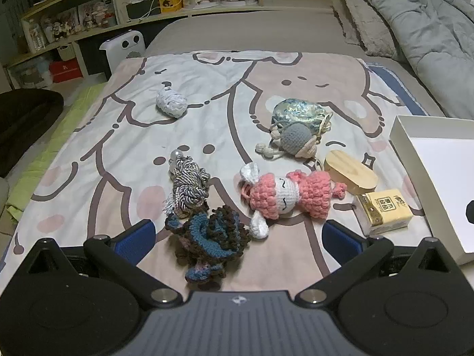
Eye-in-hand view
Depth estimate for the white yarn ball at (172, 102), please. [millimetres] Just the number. 451
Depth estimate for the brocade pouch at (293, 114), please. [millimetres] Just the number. 428
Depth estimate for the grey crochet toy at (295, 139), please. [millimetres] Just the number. 368
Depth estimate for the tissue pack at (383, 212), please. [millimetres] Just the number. 278
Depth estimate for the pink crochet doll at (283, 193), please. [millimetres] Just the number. 289
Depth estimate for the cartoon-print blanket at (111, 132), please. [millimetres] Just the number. 434
